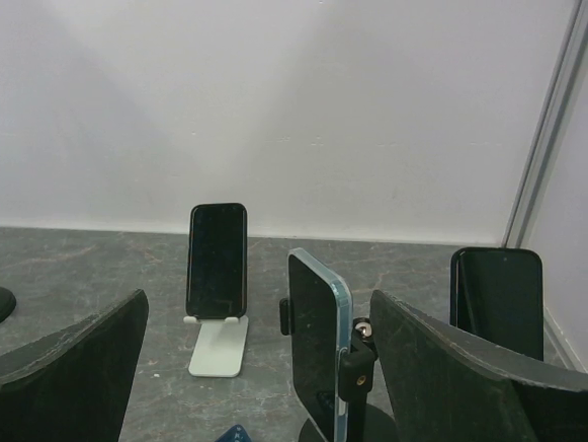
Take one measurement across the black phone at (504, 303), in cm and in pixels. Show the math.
Actual size ~ 7.9 cm
Edge pixels: (450, 303), (542, 303)
Apparent size = 542 - 450 = 92 px
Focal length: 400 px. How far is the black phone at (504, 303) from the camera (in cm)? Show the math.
Depth = focal length * actual size / apparent size = 400 * 7.9 / 92 = 34.3 cm
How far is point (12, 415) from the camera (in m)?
0.07
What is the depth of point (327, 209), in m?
0.76
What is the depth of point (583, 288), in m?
0.52
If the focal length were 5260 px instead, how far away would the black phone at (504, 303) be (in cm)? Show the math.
Depth = focal length * actual size / apparent size = 5260 * 7.9 / 92 = 451.7 cm
